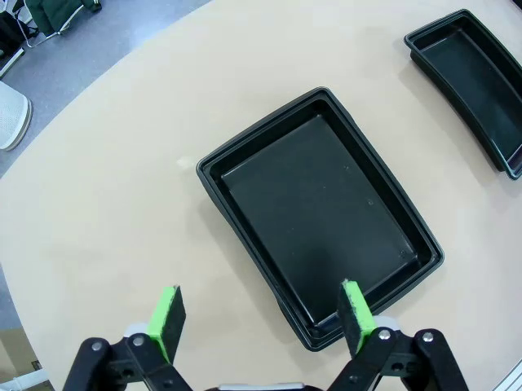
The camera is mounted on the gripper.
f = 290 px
width of the black tray at x=321, y=216?
The black tray at x=321, y=216: about 13.3 centimeters.

